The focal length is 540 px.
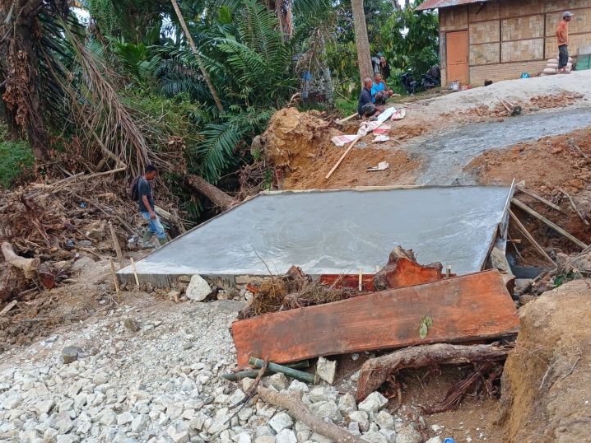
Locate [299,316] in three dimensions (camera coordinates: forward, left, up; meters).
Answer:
(4.03, -0.03, -0.72)

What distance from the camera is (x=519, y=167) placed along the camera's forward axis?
7803 mm

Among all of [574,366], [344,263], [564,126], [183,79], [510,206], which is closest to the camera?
[574,366]

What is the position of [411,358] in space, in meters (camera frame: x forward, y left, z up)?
(3.45, -0.76, -0.89)

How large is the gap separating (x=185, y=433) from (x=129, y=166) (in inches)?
304

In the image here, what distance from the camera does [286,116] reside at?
11.1 m

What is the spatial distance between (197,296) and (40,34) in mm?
6802

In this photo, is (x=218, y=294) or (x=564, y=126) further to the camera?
(x=564, y=126)

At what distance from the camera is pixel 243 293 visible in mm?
5459

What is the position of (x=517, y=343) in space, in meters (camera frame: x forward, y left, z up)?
(3.02, -1.27, -0.70)

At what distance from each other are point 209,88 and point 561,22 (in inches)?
351

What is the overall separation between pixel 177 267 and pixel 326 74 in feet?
27.8

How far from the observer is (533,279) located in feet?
18.0

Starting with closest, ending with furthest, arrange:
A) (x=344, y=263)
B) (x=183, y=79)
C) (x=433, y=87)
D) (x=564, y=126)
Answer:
(x=344, y=263) < (x=564, y=126) < (x=183, y=79) < (x=433, y=87)

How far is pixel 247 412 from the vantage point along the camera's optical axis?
364 cm

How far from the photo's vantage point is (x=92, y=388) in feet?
14.0

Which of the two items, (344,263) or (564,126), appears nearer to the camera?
(344,263)

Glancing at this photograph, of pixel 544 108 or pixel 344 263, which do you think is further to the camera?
pixel 544 108

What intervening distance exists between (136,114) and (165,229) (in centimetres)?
256

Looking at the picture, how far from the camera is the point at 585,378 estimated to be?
2.34 meters

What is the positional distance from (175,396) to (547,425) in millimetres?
2671

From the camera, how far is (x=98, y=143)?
34.4 feet

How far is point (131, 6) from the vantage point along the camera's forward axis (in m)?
15.3
